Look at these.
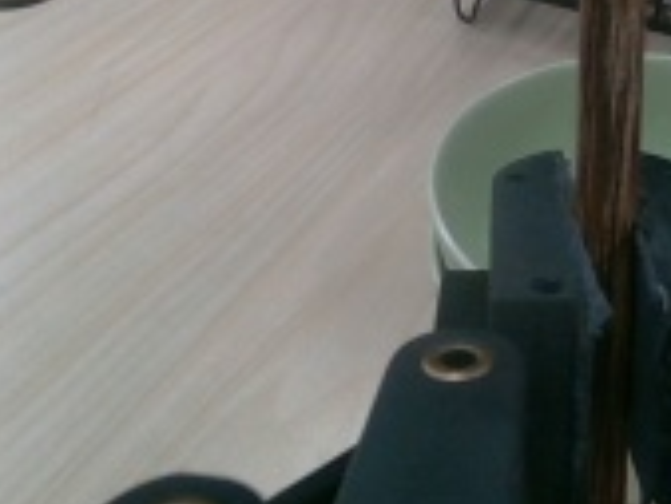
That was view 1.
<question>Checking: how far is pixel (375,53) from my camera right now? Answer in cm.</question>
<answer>approx. 41.7 cm</answer>
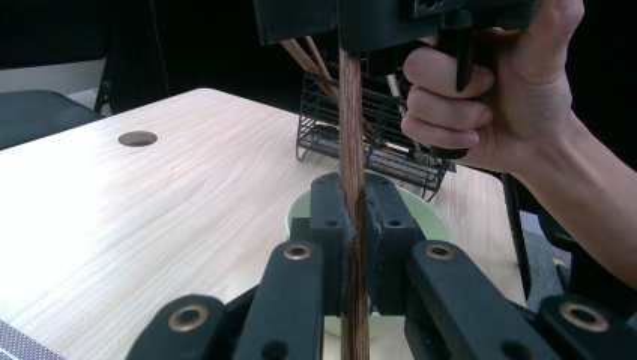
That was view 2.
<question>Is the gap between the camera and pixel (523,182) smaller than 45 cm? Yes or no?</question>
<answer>yes</answer>
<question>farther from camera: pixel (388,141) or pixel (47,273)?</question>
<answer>pixel (388,141)</answer>
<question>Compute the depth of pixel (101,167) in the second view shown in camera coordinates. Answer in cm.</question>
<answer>approx. 39.1 cm</answer>
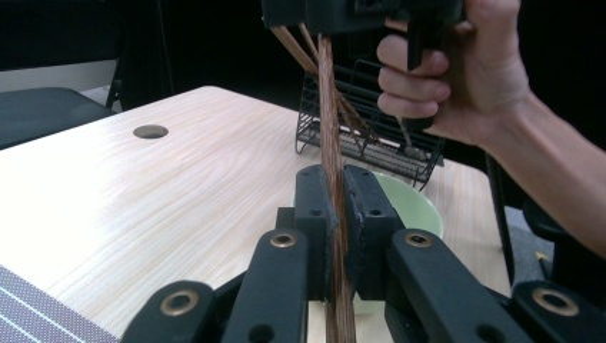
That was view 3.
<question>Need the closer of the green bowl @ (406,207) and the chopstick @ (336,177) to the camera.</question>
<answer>the chopstick</answer>
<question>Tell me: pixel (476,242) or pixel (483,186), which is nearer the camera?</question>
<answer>pixel (476,242)</answer>
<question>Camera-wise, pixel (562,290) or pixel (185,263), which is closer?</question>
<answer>pixel (562,290)</answer>
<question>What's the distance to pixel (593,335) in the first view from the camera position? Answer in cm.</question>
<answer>approx. 7.7 cm</answer>
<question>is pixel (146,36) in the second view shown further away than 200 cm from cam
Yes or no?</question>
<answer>no</answer>
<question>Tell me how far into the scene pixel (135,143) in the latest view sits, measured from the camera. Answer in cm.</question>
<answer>approx. 44.3 cm</answer>
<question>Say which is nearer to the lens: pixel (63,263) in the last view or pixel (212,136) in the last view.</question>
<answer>pixel (63,263) in the last view</answer>
